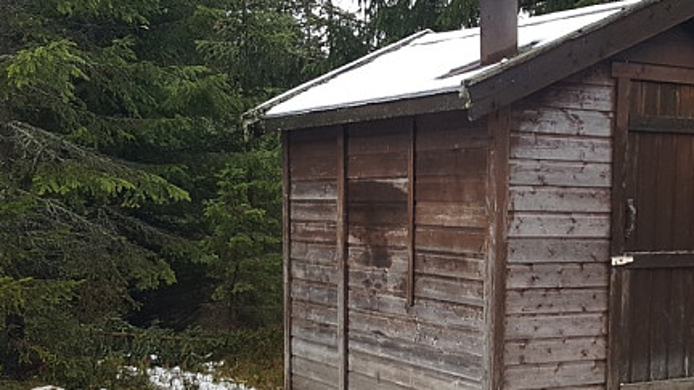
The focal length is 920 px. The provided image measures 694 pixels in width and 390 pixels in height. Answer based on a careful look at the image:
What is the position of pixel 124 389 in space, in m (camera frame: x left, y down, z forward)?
(2.60, 2.34, 11.46)

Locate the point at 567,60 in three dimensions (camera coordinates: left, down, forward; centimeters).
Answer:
(-166, -102, 684)

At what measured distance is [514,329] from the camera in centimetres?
694

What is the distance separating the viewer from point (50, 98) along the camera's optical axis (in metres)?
12.1

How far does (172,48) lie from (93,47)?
121 cm

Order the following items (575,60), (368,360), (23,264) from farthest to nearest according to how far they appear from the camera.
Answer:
(23,264)
(368,360)
(575,60)

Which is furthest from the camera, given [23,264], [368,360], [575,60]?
[23,264]

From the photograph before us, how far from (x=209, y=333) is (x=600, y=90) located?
28.5 ft

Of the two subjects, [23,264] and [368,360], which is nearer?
[368,360]

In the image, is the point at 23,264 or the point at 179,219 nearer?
the point at 23,264

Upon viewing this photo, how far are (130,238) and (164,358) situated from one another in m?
2.07

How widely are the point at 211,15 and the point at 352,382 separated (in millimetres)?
7358

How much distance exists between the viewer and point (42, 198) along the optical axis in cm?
1147

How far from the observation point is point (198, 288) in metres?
15.7

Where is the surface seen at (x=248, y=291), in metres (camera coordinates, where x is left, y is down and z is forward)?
(1.45, 1.48, 14.35)

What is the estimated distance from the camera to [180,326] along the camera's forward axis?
15.4 meters

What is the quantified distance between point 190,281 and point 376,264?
25.2 feet

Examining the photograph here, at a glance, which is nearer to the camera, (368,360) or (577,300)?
(577,300)

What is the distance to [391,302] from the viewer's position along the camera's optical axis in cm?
840

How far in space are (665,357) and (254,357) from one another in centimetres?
789

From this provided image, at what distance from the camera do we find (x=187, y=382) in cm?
1252

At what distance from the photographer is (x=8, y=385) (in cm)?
1068

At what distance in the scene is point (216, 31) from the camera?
54.9ft
